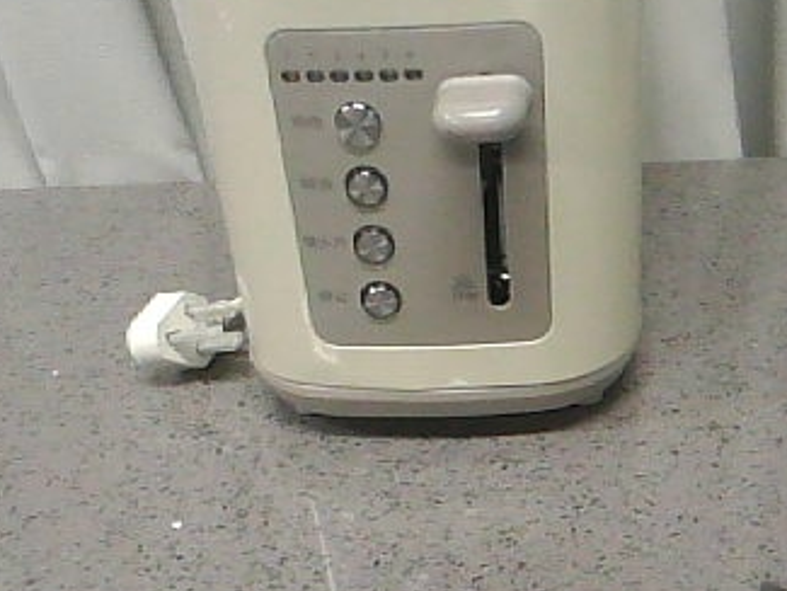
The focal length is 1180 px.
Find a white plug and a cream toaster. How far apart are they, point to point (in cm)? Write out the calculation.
White plug: pixel (177, 333), depth: about 46.7 cm
Cream toaster: pixel (415, 56), depth: about 35.2 cm
Offset across the image: about 12.8 cm
Depth offset = 46.7 - 35.2 = 11.5 cm
Distance = sqrt(offset across the image^2 + depth offset^2) = sqrt(12.8^2 + 11.5^2) = 17.2 cm
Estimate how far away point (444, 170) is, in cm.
37.2
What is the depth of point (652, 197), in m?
0.607
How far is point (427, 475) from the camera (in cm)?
42.4
